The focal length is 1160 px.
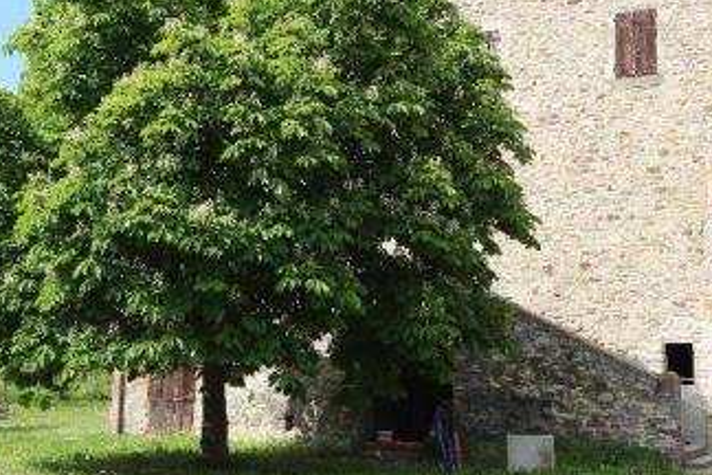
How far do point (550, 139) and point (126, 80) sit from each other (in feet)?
28.0

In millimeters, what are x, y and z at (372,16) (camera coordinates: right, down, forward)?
(217, -2916, 15153)

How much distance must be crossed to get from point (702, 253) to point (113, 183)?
9641mm

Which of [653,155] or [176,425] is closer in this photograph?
[653,155]

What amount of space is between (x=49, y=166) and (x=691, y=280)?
10.1 m

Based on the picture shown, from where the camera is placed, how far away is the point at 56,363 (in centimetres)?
1488

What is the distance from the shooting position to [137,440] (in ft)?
69.9

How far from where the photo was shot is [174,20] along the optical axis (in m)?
14.8

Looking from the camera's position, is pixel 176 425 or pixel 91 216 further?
pixel 176 425

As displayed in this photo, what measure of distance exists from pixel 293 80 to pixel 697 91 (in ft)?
25.4

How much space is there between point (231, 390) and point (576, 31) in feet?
30.0

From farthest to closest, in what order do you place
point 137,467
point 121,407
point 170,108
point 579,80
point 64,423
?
point 64,423 > point 121,407 > point 579,80 > point 137,467 > point 170,108

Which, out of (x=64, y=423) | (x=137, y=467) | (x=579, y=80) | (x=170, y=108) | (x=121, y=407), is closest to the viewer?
(x=170, y=108)

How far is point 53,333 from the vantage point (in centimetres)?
1446

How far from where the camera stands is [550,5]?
65.8 feet

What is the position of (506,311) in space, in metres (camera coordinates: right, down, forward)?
(2.17, 1.06, 16.90)

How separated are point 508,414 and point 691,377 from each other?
313cm

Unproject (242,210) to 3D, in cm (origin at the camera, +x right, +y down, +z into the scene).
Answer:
(-137, -33, 1395)

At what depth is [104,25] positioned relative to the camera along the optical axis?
1512 centimetres

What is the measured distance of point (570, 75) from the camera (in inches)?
781

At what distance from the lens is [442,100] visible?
1615 centimetres

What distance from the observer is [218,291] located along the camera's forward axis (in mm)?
13983

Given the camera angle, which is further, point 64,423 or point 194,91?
point 64,423
